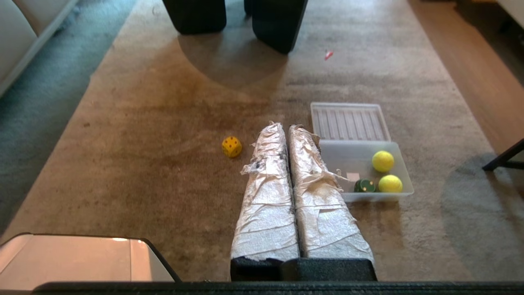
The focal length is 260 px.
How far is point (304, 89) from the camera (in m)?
1.065
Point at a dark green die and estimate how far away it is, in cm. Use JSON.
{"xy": [364, 186], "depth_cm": 77.1}
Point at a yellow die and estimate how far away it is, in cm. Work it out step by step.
Position in the image: (231, 146)
Edge pixels: (229, 136), (234, 157)
Size in pixels = sqrt((234 - 229)**2 + (157 - 136)**2) = 22 px
Real size ~ 7.0 cm
Distance from the camera = focal length * real size / size in pixels = 260 * 7.0 / 22 = 82.7 cm
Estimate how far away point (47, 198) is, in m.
0.785
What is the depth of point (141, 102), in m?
1.007
